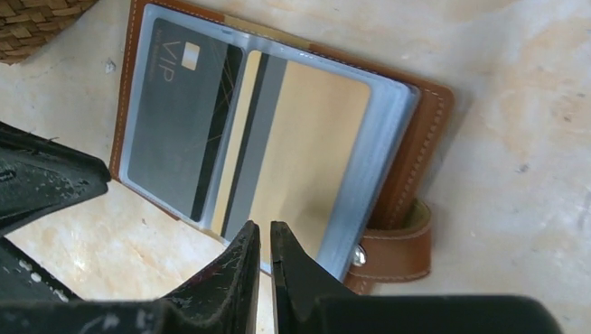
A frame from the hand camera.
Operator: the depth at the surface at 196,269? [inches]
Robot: Approximately 8.3 inches
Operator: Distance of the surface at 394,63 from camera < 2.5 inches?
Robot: No
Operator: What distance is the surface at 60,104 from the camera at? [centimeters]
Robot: Approximately 24.0 centimeters
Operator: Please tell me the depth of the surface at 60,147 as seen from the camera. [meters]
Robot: Approximately 0.162 meters
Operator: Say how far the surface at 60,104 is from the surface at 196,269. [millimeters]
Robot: Approximately 138 millimeters
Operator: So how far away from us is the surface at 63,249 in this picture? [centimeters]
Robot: Approximately 26.6 centimeters
